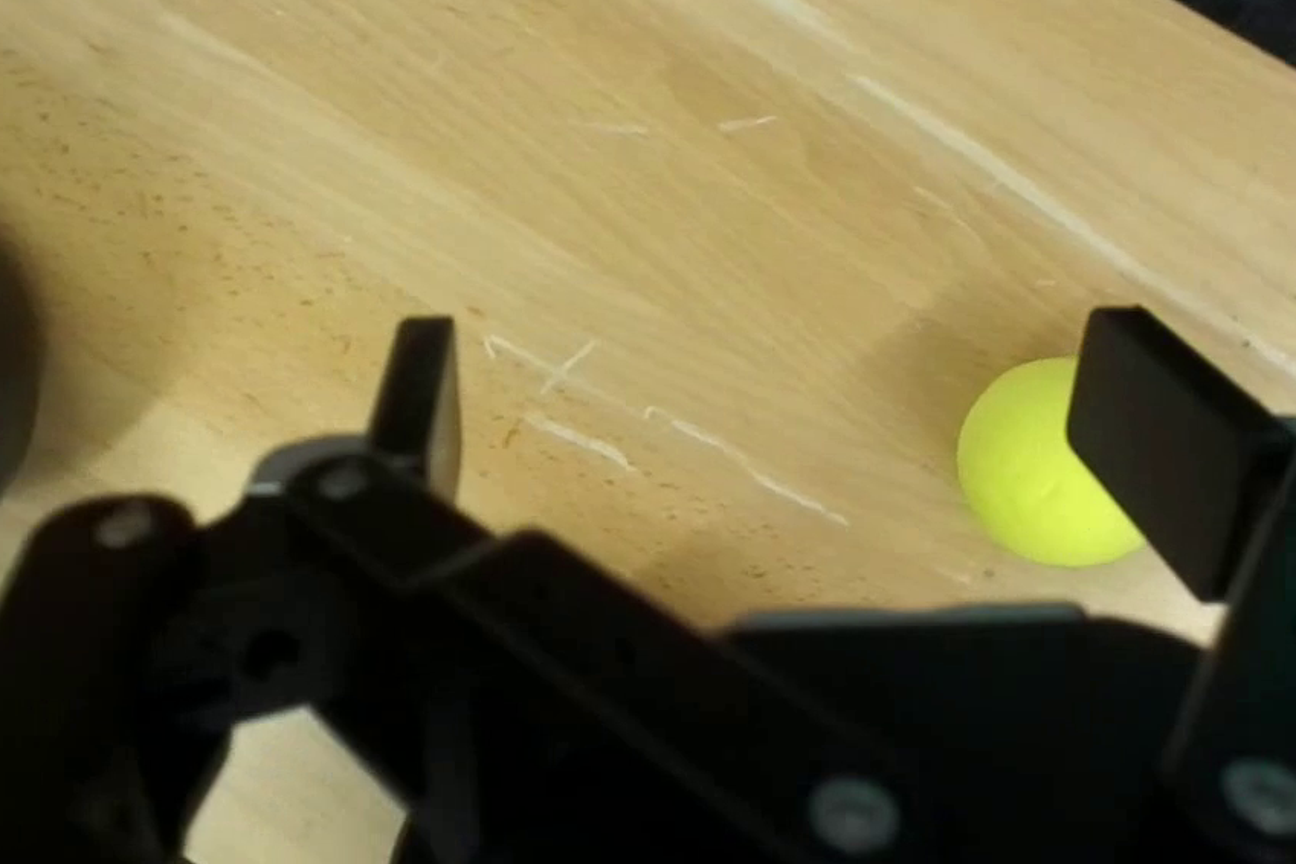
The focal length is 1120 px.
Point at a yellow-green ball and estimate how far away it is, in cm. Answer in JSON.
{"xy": [1052, 516], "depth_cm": 31.1}
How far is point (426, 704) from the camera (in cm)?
9.7
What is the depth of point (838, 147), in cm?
36.0
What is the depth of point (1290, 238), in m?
0.34
